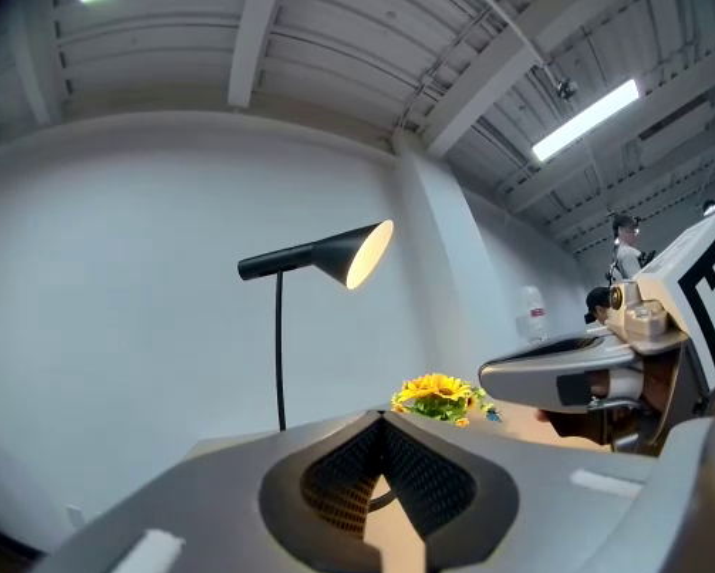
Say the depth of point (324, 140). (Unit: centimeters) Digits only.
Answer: 173
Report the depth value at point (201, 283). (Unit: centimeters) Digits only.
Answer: 90
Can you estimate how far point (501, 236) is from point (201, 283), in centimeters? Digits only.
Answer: 344
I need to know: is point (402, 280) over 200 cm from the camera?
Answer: No
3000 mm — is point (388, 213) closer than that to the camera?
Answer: Yes
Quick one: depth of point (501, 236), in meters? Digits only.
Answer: 2.73
